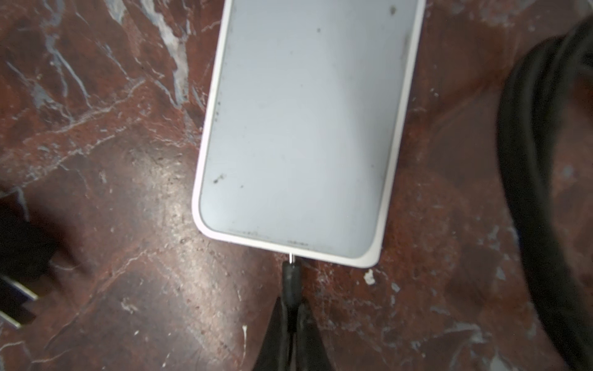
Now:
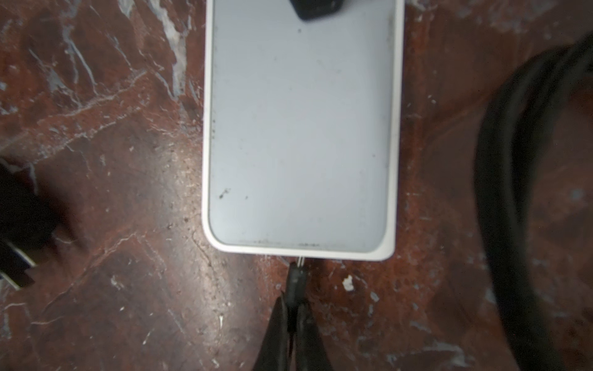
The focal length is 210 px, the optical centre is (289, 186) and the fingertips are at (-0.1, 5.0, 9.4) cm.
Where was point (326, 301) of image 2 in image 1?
[349, 297]
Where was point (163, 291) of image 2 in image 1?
[180, 308]
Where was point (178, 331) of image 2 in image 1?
[200, 348]
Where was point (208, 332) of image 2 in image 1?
[232, 344]
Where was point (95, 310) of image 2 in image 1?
[106, 338]
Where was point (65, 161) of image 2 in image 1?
[59, 182]
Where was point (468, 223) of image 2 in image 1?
[476, 207]
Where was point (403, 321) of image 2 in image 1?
[424, 307]
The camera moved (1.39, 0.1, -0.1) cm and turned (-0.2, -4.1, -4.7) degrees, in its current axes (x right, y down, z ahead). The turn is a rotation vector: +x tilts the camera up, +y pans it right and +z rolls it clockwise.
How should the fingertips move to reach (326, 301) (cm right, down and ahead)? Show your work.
Match in image 1: (349, 297)
Lens distortion: small
With the camera's turn undone = (349, 297) rotated by (0.2, 4.1, 4.7) degrees = (356, 304)
Disparity in x = 356 - 326 = 30 px
Pixels from centre = 356 - 289 = 67 px
Depth = (focal length * move right - pixels from centre * move ahead) / disparity = (210 * 1.39 - 67 * (-0.1)) / 30 = (291.9 - (-6.7)) / 30 = 298.6 / 30 = 10.0 cm
Right of the camera ≈ 1.8 cm
Down from the camera ≈ 5.1 cm
From the fingertips = (right, down, depth) - fingertips = (1.8, 5.1, 10.0) - (-0.1, 5.0, 9.4) = (1.9, 0.1, 0.6) cm
Between the fingers? yes
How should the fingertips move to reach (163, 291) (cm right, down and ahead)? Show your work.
Match in image 1: (180, 308)
Lens distortion: small
With the camera's turn undone = (180, 308) rotated by (0.2, 4.1, 4.7) degrees = (189, 294)
Disparity in x = 189 - 163 = 26 px
Pixels from centre = 189 - 289 = -100 px
Depth = (focal length * move right - pixels from centre * move ahead) / disparity = (210 * 1.39 - (-100) * (-0.1)) / 26 = (291.9 - 10) / 26 = 281.9 / 26 = 10.8 cm
Right of the camera ≈ -6.5 cm
Down from the camera ≈ 5.0 cm
From the fingertips = (right, down, depth) - fingertips = (-6.5, 5.0, 10.8) - (-0.1, 5.0, 9.4) = (-6.4, 0.0, 1.4) cm
Between the fingers? no
